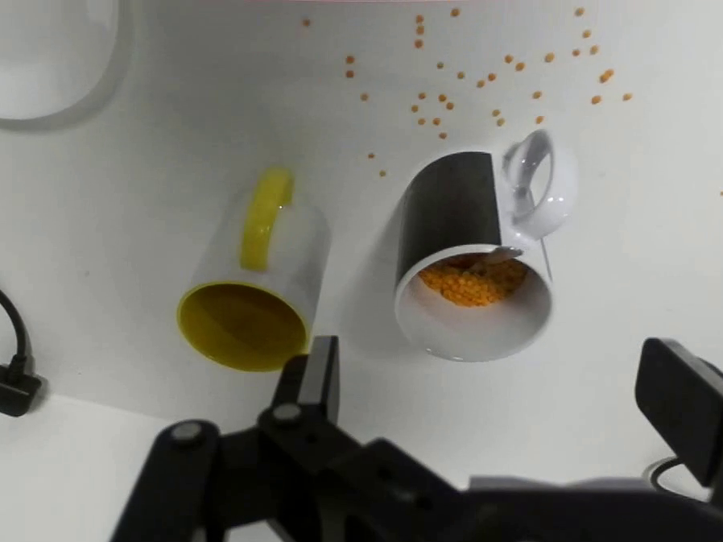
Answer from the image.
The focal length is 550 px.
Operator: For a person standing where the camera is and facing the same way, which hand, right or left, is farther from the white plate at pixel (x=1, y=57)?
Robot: right
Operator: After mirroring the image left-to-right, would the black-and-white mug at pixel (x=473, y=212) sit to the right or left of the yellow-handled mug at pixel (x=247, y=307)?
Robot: left
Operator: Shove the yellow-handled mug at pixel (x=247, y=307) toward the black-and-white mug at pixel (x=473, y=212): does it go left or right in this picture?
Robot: right
